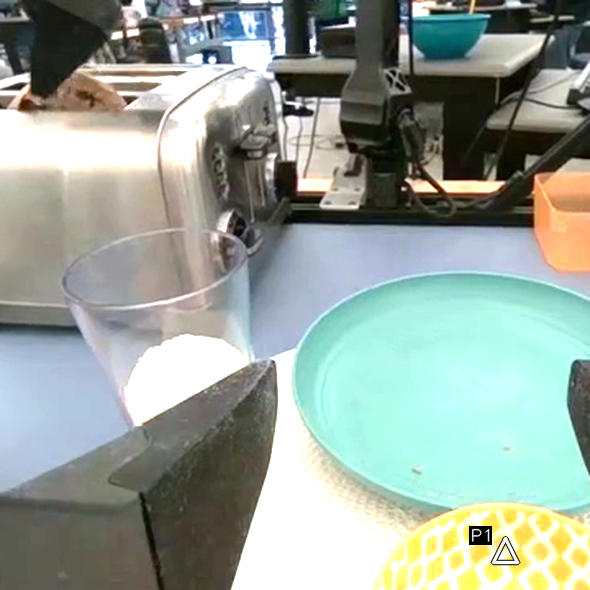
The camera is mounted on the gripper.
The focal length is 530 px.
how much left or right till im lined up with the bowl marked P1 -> Right: 4.5 cm.
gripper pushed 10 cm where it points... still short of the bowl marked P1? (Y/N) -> N.
